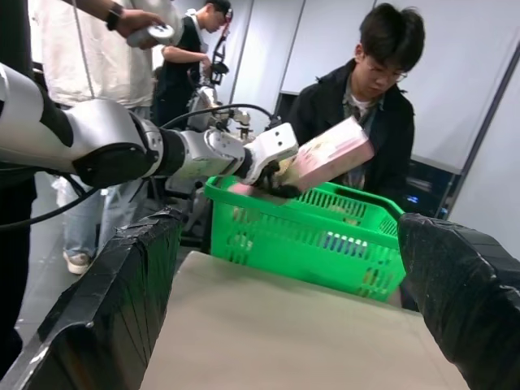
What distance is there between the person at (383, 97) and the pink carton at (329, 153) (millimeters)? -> 560 millimeters
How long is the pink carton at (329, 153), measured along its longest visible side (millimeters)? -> 150 millimeters
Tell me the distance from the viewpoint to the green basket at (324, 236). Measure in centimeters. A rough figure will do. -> 54 centimeters
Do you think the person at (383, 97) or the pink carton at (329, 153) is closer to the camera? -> The pink carton
